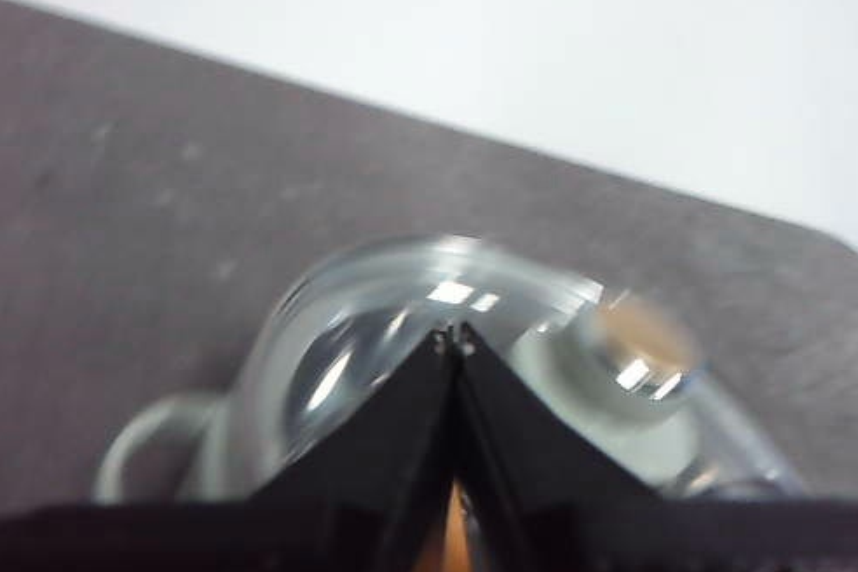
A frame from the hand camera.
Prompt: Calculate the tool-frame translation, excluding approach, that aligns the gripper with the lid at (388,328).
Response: Left by 2.8 centimetres, down by 10.7 centimetres

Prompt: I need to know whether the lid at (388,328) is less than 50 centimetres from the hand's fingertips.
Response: Yes

